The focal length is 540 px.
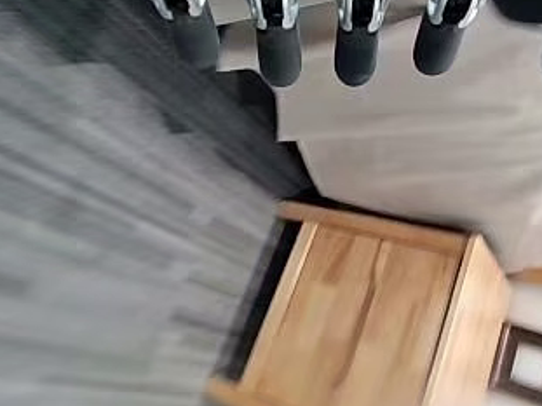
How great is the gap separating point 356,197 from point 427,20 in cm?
72.6

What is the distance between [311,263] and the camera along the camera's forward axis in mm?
929

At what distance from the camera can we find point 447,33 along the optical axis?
15.2 cm

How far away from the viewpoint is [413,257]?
83.5cm

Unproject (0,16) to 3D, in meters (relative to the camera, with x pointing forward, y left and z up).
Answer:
(0.613, 0.294, 0.205)

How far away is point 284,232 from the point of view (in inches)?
41.42

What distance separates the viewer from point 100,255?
0.775m

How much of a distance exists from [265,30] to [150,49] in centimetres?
65.0

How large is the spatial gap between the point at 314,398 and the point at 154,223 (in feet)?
1.190

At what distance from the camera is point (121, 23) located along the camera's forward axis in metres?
0.722

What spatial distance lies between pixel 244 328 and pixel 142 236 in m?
0.308

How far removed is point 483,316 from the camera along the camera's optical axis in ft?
2.901

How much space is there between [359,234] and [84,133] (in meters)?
0.447

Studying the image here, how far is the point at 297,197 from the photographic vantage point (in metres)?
1.055

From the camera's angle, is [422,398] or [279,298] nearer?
[422,398]

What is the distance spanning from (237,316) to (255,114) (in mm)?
364

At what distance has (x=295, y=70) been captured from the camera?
0.601ft

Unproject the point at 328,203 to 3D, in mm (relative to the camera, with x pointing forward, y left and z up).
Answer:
(973, -104, 1)

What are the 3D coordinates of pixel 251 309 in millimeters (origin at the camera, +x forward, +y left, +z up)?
(1027, 34, -196)
